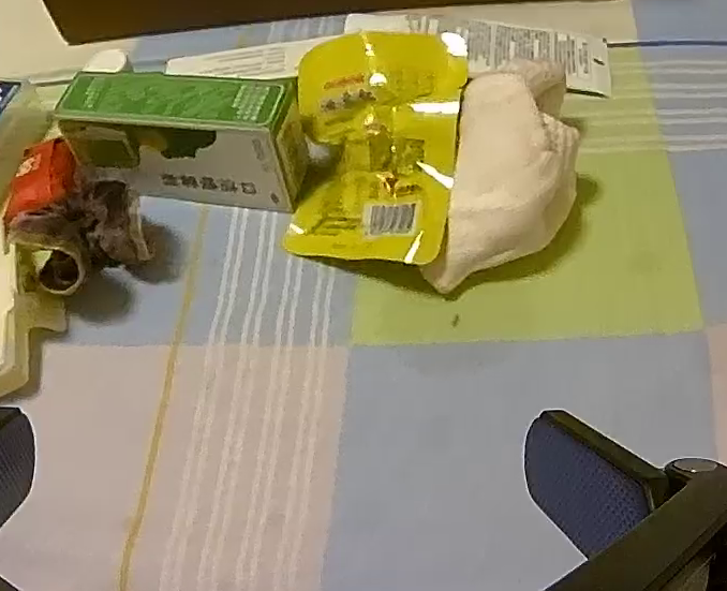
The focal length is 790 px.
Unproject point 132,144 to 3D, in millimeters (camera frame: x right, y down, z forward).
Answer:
(-108, -70, 360)

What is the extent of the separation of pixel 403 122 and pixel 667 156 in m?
0.13

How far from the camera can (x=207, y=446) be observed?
320 mm

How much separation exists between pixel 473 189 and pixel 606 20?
16.6cm

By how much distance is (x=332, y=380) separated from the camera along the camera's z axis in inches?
12.93

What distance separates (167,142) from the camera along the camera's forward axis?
1.153ft

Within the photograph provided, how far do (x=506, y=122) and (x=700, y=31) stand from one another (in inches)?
6.79

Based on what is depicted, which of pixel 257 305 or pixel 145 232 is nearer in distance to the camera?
pixel 257 305

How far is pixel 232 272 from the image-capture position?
0.36 meters

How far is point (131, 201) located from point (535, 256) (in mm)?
179

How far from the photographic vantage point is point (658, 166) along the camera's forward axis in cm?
36.3

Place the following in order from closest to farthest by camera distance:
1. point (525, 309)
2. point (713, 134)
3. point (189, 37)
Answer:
1. point (525, 309)
2. point (713, 134)
3. point (189, 37)

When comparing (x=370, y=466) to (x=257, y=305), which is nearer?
(x=370, y=466)

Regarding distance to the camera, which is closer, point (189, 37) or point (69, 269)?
point (69, 269)

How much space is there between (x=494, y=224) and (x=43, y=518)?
223 millimetres

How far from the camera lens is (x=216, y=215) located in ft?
1.25

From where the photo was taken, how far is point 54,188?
376 mm

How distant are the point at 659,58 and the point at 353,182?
188 mm

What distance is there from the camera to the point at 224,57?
38.3 cm

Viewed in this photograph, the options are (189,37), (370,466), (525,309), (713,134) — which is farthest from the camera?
(189,37)

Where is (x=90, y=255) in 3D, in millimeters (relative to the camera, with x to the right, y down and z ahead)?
(-120, -17, 341)

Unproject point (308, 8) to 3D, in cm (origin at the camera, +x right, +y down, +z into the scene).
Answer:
(-3.0, -16.3, 43.6)

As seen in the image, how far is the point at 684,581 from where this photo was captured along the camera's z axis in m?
0.07
